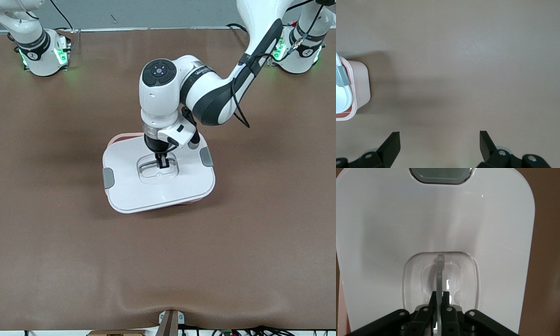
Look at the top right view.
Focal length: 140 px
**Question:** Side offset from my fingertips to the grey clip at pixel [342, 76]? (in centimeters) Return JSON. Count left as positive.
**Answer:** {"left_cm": 33.4}

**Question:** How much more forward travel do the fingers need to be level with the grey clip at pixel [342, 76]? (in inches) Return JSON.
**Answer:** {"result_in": 11.2}

